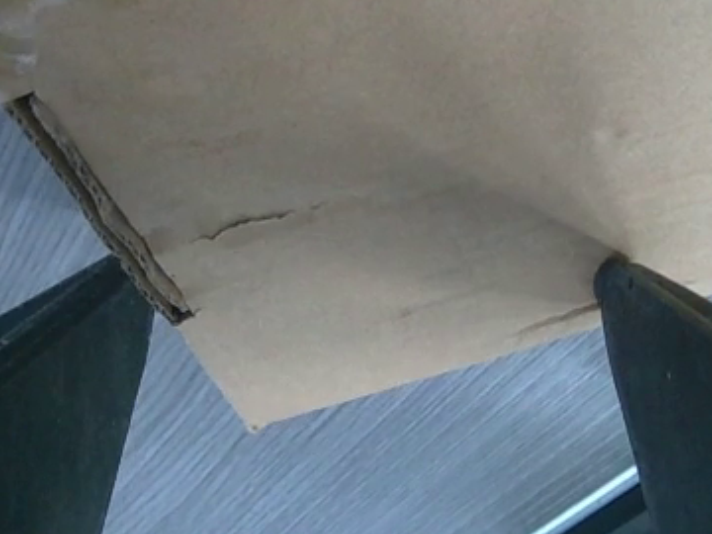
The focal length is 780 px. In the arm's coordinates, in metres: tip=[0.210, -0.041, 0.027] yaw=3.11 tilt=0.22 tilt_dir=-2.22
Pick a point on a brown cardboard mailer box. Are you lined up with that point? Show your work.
Brown cardboard mailer box: pixel (388, 8)
Where the gripper would land: (376, 271)
Error right in the image ≈ 0.001 m
Error up in the image ≈ 0.062 m
Image right, in the arm's axes = (cos(yaw), sin(yaw)) = (cos(3.11), sin(3.11)) = (-1.000, 0.032)
Image up, in the arm's axes = (-sin(yaw), cos(yaw)) = (-0.032, -1.000)
Move = error right · image right + error up · image up = 0.001 · (-1.000, 0.032) + 0.062 · (-0.032, -1.000) = (-0.003, -0.062) m
Target = tip + move = (0.210, -0.041) + (-0.003, -0.062) = (0.207, -0.103) m
Distance to move = √((-0.003)² + (-0.062)²) = 0.062 m
Lined up (within 0.02 m)? 0.062 ≥ 0.02, so no
